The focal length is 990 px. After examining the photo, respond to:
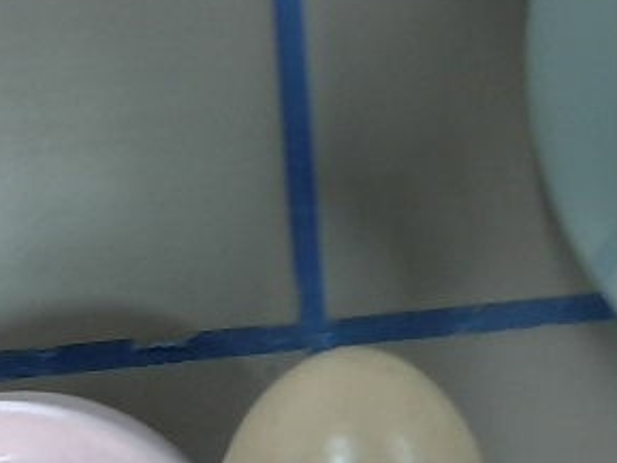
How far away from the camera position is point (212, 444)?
0.35 m

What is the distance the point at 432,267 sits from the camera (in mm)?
351

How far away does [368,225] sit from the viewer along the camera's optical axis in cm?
34.7

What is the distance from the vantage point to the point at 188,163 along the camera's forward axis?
0.34 metres

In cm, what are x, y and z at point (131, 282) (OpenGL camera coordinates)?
(-6.2, -1.8, -34.2)

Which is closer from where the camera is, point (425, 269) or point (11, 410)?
point (11, 410)

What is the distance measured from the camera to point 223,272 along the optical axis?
34.4cm

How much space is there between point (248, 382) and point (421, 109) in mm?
113

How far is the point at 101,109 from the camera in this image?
33.5cm

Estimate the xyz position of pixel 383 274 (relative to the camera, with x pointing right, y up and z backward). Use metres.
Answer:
(0.026, -0.015, -0.349)

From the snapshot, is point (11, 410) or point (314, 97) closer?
point (11, 410)

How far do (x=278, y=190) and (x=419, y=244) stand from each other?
53mm

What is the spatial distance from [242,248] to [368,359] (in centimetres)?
17.9

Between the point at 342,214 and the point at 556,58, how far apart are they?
10.7cm

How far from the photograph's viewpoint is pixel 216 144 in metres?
0.34

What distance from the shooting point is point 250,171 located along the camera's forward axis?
1.120 ft

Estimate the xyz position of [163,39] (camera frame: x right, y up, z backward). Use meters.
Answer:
(-0.049, 0.065, -0.334)

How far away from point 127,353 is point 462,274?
0.12 m

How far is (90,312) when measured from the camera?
0.34m

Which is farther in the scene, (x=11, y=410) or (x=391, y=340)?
(x=391, y=340)

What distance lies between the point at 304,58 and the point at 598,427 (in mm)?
171
